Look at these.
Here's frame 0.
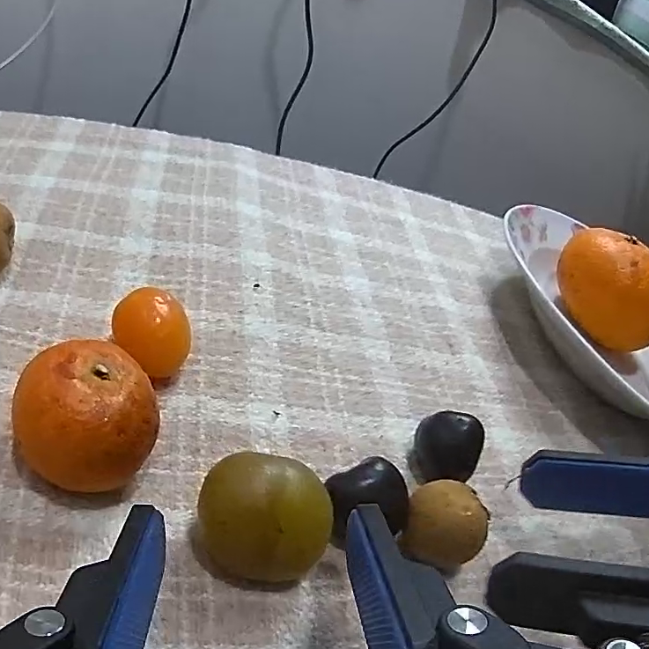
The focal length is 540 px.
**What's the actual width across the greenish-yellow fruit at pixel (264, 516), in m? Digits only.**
0.032

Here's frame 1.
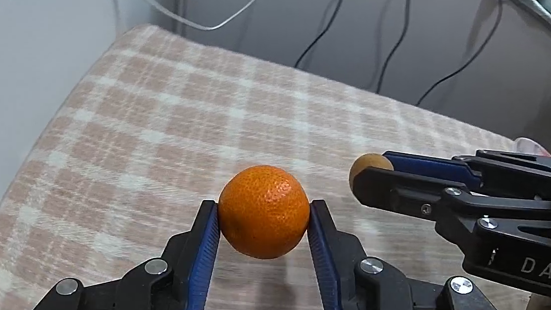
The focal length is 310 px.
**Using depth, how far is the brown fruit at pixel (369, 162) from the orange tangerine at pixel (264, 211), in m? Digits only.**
0.069

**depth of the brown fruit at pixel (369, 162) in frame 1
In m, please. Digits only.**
0.146

